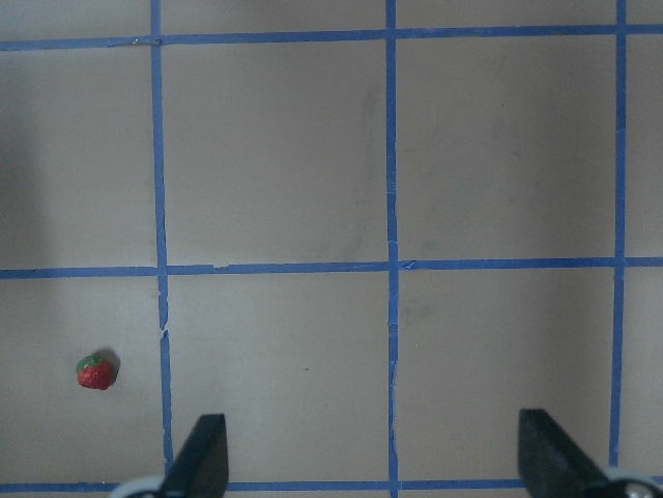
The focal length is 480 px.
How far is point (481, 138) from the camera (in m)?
0.490
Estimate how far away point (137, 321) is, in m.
0.506
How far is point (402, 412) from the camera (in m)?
0.511
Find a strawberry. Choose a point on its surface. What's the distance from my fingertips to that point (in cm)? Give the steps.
Where the fingertips would meet: pixel (369, 424), depth ~ 16.0 cm
Strawberry: pixel (95, 372), depth ~ 48.6 cm
Ahead = object depth - fingertip depth = 48.6 - 16.0 = 32.6 cm
Right of the fingertips ~ -25.2 cm
Down from the fingertips ~ 6.6 cm
Total distance = sqrt(ahead**2 + right**2 + down**2) = sqrt(32.6**2 + (-25.2)**2 + 6.6**2) = 41.7 cm
